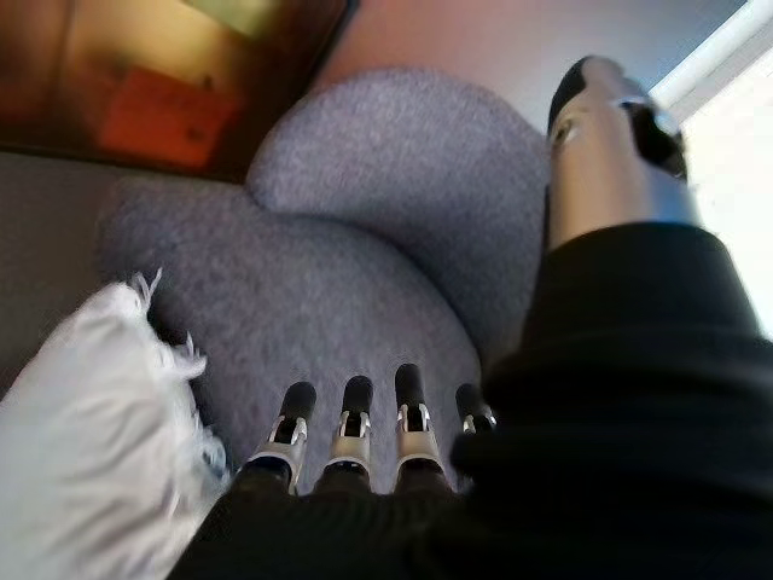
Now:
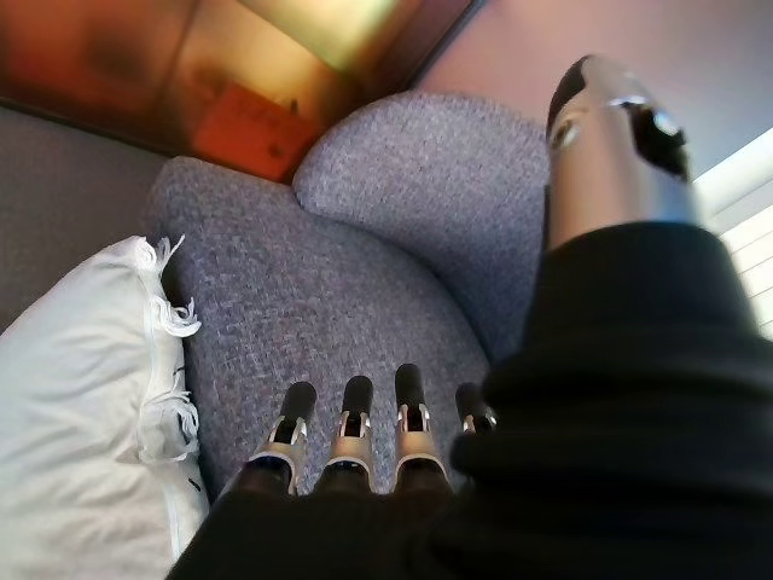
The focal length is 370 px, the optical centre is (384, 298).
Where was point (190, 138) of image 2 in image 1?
[94, 135]
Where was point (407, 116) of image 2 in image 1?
[355, 99]
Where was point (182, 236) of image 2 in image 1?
[159, 270]
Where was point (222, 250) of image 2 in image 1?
[206, 277]
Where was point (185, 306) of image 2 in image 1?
[183, 342]
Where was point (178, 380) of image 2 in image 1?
[197, 419]
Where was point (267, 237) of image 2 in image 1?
[243, 252]
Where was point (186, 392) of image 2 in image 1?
[207, 427]
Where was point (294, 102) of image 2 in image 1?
[207, 77]
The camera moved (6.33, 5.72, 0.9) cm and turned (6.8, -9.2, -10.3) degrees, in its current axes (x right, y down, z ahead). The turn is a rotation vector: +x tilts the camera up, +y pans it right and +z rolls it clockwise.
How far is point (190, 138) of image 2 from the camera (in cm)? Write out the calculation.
In image 1: (94, 135)
Lens distortion: small
Corrected for the turn = (94, 135) rotated by (-6.8, 9.2, 10.3) degrees = (214, 160)
Shift in x = 214 − 190 = 24 px
Pixels from centre = 214 − 384 = -170 px
Depth = (focal length × move right − pixels from centre × move ahead) / shift = (370 × 6.33 − (-170) × 0.9) / 24 = (2342.1 − (-153)) / 24 = 2495.1 / 24 = 104.0 cm
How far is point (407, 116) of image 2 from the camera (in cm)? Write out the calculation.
In image 1: (355, 99)
Lens distortion: small
Corrected for the turn = (355, 99) rotated by (-6.8, 9.2, 10.3) degrees = (445, 154)
Shift in x = 445 − 407 = 38 px
Pixels from centre = 445 − 384 = 61 px
Depth = (focal length × move right − pixels from centre × move ahead) / shift = (370 × 6.33 − 61 × 0.9) / 38 = (2342.1 − 54.9) / 38 = 2287.2 / 38 = 60.2 cm
